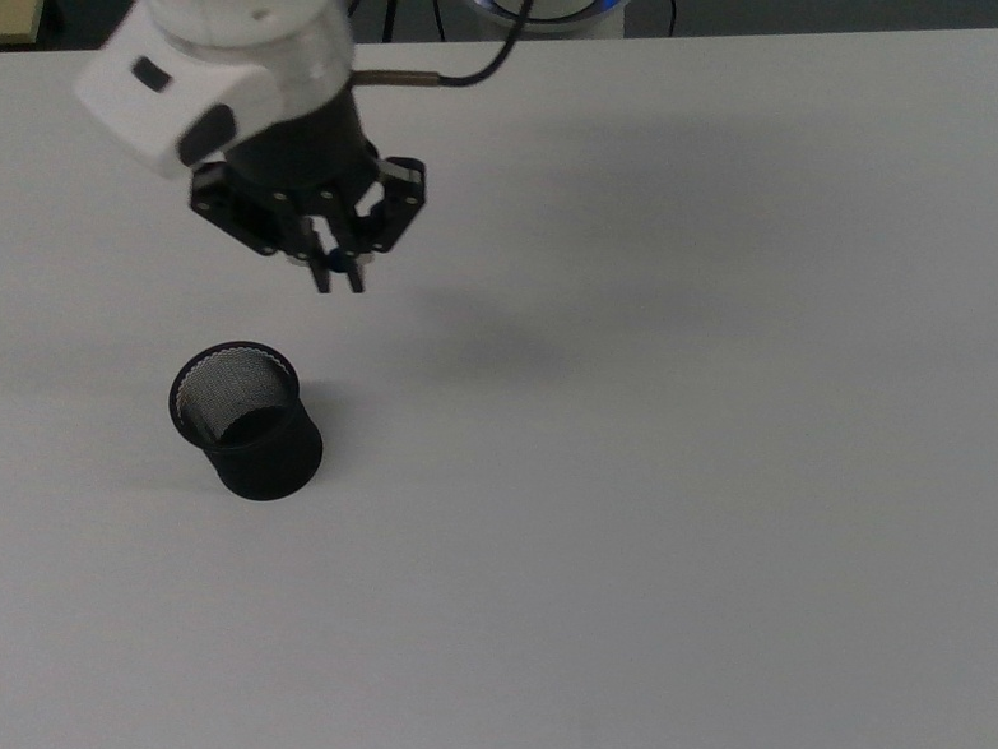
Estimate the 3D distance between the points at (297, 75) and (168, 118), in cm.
6.1
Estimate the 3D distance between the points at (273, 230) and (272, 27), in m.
0.193
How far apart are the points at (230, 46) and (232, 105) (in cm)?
2.7
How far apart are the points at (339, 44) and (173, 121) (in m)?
0.086
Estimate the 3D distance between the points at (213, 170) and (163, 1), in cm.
15.2
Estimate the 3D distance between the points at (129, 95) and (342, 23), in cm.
10.1
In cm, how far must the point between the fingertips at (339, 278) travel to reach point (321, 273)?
1.8
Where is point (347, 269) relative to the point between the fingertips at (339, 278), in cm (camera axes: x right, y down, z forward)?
1.2, -0.1, -2.7
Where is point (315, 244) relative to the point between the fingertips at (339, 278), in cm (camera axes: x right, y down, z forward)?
-0.6, -1.6, -3.2
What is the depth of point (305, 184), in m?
0.592
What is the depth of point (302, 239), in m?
0.669
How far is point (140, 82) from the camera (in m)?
0.512
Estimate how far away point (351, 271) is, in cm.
70.0
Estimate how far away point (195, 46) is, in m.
0.502
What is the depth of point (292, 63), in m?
0.519
